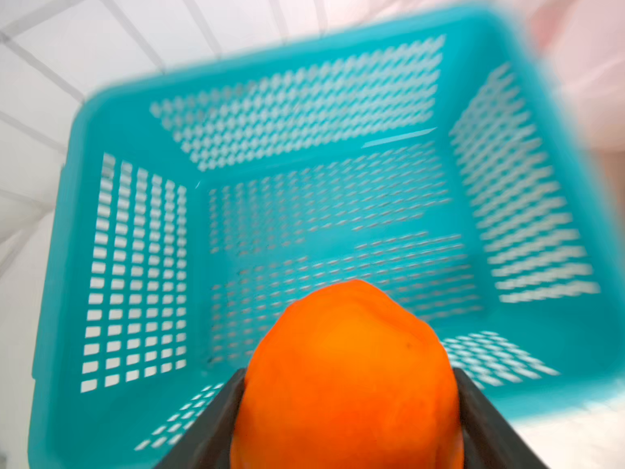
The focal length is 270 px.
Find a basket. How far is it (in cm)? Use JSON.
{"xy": [373, 154], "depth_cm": 28.4}
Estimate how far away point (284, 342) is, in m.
0.078
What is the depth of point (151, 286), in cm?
22.5
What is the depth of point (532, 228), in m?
0.200
